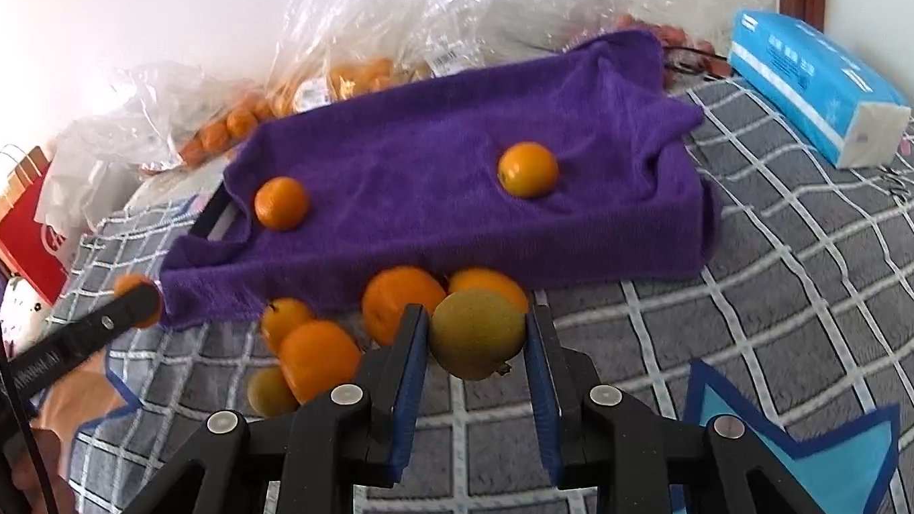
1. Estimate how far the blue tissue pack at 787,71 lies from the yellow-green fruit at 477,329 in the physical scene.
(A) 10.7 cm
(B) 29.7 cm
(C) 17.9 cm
(B) 29.7 cm
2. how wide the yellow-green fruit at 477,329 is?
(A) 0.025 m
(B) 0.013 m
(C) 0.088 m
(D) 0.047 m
(A) 0.025 m
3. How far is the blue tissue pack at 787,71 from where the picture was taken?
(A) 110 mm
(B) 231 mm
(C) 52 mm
(B) 231 mm
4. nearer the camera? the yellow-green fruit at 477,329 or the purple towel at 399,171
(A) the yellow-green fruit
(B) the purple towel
(A) the yellow-green fruit
